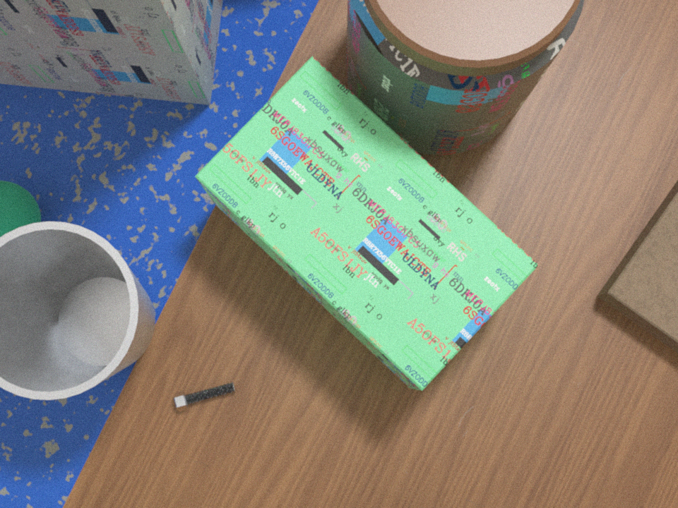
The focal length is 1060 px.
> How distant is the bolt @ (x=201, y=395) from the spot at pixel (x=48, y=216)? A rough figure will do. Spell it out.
Four inches
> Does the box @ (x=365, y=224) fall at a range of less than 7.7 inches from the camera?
No
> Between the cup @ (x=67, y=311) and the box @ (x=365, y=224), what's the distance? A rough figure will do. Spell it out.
Six inches
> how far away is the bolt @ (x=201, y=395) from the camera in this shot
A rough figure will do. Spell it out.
Nineteen inches
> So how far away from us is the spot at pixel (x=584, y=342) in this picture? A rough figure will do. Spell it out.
Nineteen inches
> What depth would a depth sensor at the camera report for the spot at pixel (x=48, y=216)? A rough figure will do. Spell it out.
Twenty inches
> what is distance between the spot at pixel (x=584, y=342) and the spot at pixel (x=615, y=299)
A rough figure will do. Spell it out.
One inch
